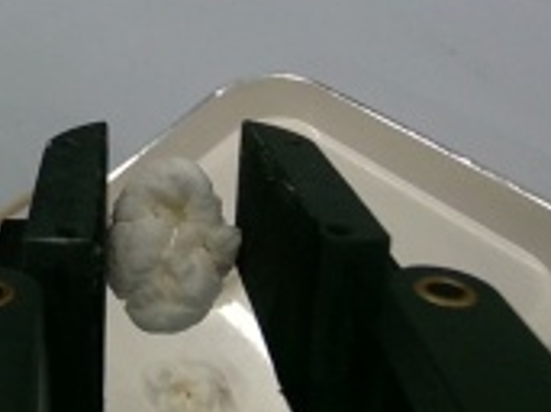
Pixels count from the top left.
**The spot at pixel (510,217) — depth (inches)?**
Approx. 9 inches.

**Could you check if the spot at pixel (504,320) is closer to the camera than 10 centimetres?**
Yes.

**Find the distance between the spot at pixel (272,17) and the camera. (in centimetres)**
Approx. 34 centimetres.

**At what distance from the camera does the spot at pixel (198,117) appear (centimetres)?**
Approx. 28 centimetres.

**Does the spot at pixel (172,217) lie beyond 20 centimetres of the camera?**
No.

